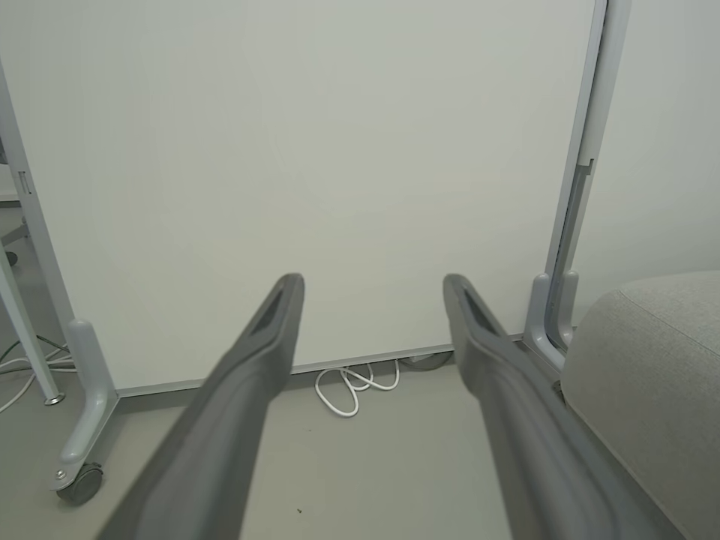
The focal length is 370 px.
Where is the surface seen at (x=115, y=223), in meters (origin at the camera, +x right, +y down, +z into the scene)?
(-0.407, -0.078, 0.628)

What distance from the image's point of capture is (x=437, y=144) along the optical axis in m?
0.660

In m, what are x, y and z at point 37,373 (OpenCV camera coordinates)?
(-0.690, 0.223, 0.810)

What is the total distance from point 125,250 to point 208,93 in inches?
11.98

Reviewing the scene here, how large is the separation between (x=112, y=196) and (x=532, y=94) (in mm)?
756

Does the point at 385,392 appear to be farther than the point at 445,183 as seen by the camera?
Yes

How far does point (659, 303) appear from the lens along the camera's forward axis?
0.498 meters

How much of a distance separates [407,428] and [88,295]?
645 mm

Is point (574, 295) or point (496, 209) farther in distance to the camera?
point (574, 295)

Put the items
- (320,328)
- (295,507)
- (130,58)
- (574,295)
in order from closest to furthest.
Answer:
(130,58), (295,507), (320,328), (574,295)

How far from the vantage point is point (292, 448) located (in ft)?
2.339

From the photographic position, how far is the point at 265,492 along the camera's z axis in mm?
630

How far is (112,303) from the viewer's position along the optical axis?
68.3cm

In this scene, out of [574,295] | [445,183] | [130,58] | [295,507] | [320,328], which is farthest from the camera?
[574,295]

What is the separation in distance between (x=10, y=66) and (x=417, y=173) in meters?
0.637

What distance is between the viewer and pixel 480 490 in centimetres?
61.4

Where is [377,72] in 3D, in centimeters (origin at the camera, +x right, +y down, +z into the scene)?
(3.0, -33.0, 59.5)

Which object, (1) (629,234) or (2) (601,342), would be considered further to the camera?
(1) (629,234)

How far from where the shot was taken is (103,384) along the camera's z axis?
731 millimetres

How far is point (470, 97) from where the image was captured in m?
0.634

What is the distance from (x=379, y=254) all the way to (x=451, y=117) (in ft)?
0.951

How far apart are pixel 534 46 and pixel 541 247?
40.4 cm

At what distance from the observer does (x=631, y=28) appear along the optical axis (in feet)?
2.040
